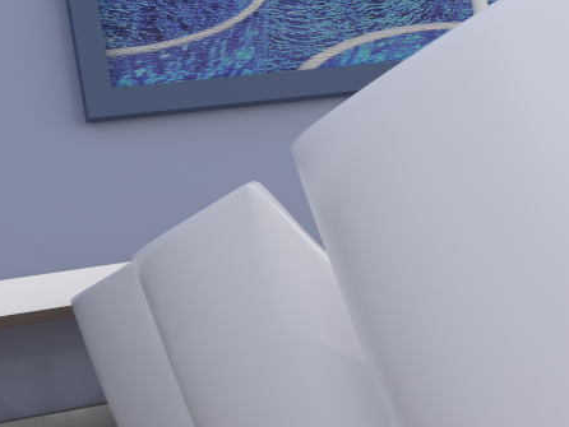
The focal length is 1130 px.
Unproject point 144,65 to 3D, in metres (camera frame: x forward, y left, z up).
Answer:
(2.51, 0.31, 0.32)

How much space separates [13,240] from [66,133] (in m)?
0.26

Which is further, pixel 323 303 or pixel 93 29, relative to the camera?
pixel 93 29

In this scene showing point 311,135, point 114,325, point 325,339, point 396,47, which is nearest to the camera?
point 311,135

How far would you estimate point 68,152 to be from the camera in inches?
98.5

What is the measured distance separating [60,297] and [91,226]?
0.51 meters

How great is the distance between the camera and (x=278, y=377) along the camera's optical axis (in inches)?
37.5

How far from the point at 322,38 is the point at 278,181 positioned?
0.34m

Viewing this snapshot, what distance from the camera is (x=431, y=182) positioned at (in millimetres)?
502

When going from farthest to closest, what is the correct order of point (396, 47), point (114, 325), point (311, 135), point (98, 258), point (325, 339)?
point (396, 47) > point (98, 258) > point (114, 325) > point (325, 339) > point (311, 135)

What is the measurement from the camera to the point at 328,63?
8.65 feet

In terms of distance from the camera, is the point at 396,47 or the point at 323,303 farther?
the point at 396,47

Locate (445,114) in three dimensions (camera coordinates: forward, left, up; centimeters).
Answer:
(48, -7, 4)

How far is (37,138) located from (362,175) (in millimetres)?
2024

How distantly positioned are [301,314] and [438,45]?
1.58 ft

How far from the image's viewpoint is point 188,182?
2.57 metres

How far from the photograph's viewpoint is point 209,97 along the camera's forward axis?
254 centimetres

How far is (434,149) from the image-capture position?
19.4 inches

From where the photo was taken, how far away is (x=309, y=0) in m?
2.65

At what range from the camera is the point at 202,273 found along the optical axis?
99 cm

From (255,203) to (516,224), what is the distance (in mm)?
478

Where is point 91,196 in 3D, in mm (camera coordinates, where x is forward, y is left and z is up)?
(2499, 424, 35)

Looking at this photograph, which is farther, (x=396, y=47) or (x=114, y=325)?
(x=396, y=47)
